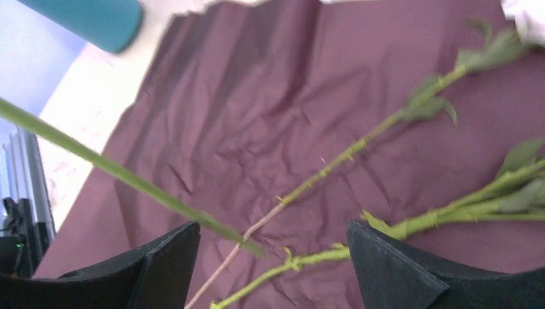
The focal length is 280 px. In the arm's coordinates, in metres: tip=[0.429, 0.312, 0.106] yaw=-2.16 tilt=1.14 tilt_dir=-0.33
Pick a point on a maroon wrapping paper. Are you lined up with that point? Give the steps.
Maroon wrapping paper: pixel (279, 76)
Going straight down, the gripper lands at: (325, 235)
Gap right in the picture ≈ -0.029 m
Gap up in the picture ≈ 0.142 m
Picture right, in the arm's axes = (cos(yaw), sin(yaw)) = (cos(-2.16), sin(-2.16)) = (-0.556, -0.831)
Picture up, in the arm's axes = (-sin(yaw), cos(yaw)) = (0.831, -0.556)
Move = gap right * picture right + gap up * picture up = -0.029 * (-0.556, -0.831) + 0.142 * (0.831, -0.556) = (0.134, -0.055) m
Goal = tip + move = (0.429, 0.312) + (0.134, -0.055) = (0.563, 0.257) m
Distance to move = sqrt(0.134^2 + (-0.055)^2) = 0.145 m
Lined up (within 0.02 m)? 0.145 >= 0.02, so no
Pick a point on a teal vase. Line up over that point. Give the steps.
Teal vase: pixel (105, 20)
Going straight down, the gripper lands at: (325, 235)
Gap right in the picture ≈ -0.291 m
Gap up in the picture ≈ 0.306 m
Picture right, in the arm's axes = (cos(yaw), sin(yaw)) = (cos(-2.16), sin(-2.16)) = (-0.556, -0.831)
Picture up, in the arm's axes = (-sin(yaw), cos(yaw)) = (0.831, -0.556)
Move = gap right * picture right + gap up * picture up = -0.291 * (-0.556, -0.831) + 0.306 * (0.831, -0.556) = (0.416, 0.072) m
Goal = tip + move = (0.429, 0.312) + (0.416, 0.072) = (0.845, 0.384) m
Distance to move = sqrt(0.416^2 + 0.072^2) = 0.422 m
Lined up before moving (within 0.02 m)? 0.422 >= 0.02, so no
